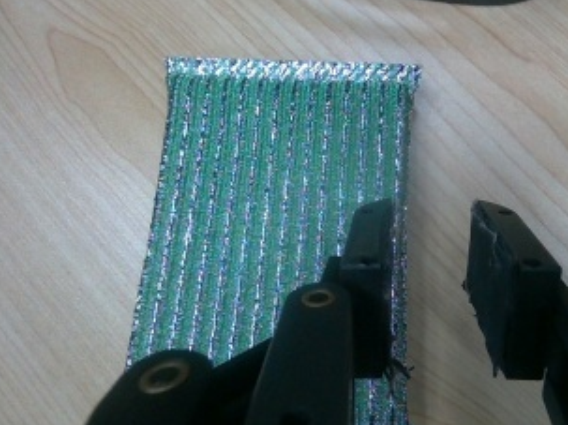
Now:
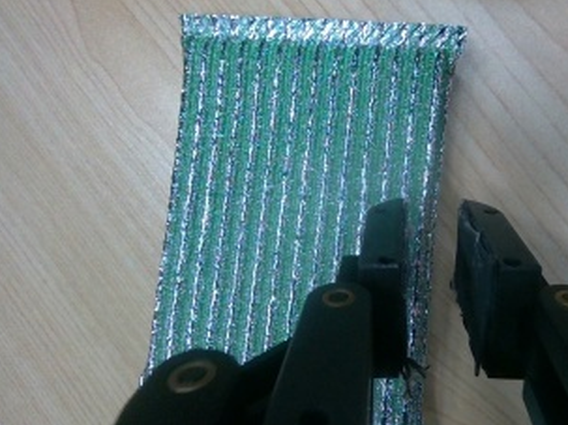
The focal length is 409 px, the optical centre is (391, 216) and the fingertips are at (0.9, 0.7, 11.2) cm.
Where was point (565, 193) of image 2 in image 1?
[514, 201]
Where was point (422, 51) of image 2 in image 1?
[386, 84]
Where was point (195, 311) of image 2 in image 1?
[176, 327]
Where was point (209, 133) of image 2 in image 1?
[193, 157]
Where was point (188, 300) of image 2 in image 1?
[168, 317]
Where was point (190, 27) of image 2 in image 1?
[175, 68]
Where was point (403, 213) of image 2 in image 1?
[389, 214]
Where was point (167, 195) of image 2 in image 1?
[147, 219]
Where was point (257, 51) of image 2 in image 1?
[240, 86]
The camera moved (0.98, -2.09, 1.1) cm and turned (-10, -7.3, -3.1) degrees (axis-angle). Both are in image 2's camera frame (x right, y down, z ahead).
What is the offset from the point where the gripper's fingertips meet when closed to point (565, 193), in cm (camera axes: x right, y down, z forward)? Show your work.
Match in image 1: (514, 201)
Lens distortion: small
Without the rotation = (514, 201) rotated by (10, 7.3, 3.1) degrees = (580, 134)
Parallax in y = 134 − 193 = -59 px
Pixels from centre = 134 − 216 = -82 px
Depth = (focal length × move down − pixels from centre × move ahead) / parallax = (409 × (-2.09) − (-82) × 1.1) / (-59) = (-854.81 − (-90.2)) / (-59) = -764.61 / (-59) = 13.0 cm
Right of the camera = (x − centre x) × depth / focal length = (565 − 391) × 13.0 / 409 = 5.5 cm
Down from the camera = (y − centre y) × depth / focal length = (193 − 216) × 13.0 / 409 = -0.7 cm
From the fingertips = (right, down, depth) − fingertips = (5.5, -0.7, 13.0) − (0.9, 0.7, 11.2) = (4.6, -1.4, 1.8) cm
Between the fingers? no
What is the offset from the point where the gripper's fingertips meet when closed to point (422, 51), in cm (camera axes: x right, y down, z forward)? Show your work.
Match in image 1: (386, 84)
Lens distortion: small
Without the rotation = (386, 84) rotated by (10, 7.3, 3.1) degrees = (450, -1)
Parallax in y = -1 − 51 = -52 px
Pixels from centre = -1 − 216 = -217 px
Depth = (focal length × move down − pixels from centre × move ahead) / parallax = (409 × (-2.09) − (-217) × 1.1) / (-52) = (-854.81 − (-238.7)) / (-52) = -616.11 / (-52) = 11.8 cm
Right of the camera = (x − centre x) × depth / focal length = (422 − 391) × 11.8 / 409 = 0.9 cm
Down from the camera = (y − centre y) × depth / focal length = (51 − 216) × 11.8 / 409 = -4.8 cm
From the fingertips = (right, down, depth) − fingertips = (0.9, -4.8, 11.8) − (0.9, 0.7, 11.2) = (0.0, -5.5, 0.6) cm
Between the fingers? no
